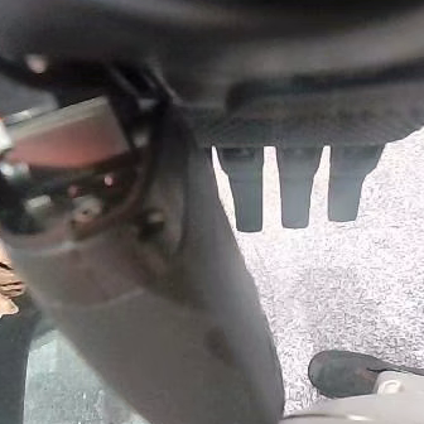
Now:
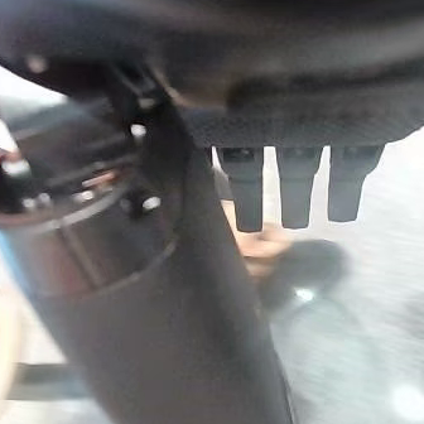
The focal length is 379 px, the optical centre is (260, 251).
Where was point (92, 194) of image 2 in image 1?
moved
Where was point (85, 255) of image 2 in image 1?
moved
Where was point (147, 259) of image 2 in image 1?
moved
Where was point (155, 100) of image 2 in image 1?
on the gripper
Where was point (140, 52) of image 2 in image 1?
on the gripper
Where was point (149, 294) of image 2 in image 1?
moved
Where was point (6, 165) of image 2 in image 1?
on the gripper
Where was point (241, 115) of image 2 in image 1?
on the gripper
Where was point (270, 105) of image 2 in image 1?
on the gripper
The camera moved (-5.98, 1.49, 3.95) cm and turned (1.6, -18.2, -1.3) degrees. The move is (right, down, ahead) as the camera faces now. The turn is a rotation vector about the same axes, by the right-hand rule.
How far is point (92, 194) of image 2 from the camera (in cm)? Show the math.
In image 1: it moved, so can't triangulate
Estimated depth ≈ 6.5 cm
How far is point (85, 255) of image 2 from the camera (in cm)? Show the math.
In image 1: it moved, so can't triangulate
Estimated depth ≈ 6.6 cm
